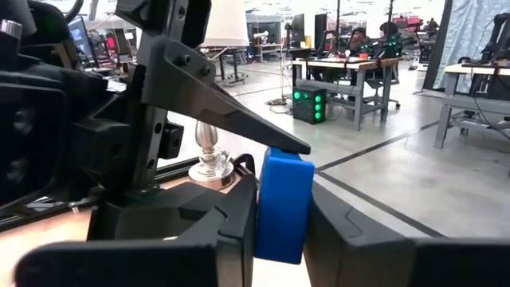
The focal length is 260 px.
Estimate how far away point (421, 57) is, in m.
5.505
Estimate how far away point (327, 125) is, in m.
3.617
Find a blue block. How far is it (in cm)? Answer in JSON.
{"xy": [288, 172], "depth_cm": 8.5}
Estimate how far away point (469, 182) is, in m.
2.108
